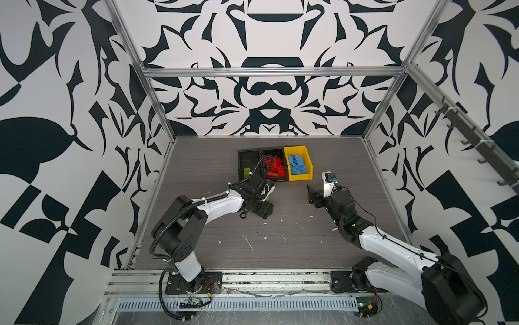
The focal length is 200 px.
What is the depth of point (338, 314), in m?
0.699
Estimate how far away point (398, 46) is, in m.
0.894
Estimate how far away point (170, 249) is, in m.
0.452
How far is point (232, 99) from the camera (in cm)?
109.5
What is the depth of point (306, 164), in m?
1.057
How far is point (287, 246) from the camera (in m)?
0.848
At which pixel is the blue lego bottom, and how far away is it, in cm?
(298, 166), 104.7 cm
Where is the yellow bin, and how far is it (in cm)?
(300, 166), 106.0 cm
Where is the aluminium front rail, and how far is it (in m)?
(121, 284), 0.765 m
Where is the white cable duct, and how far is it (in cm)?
(313, 304), 71.7 cm
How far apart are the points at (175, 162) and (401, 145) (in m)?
1.199
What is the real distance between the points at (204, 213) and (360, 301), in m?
0.671
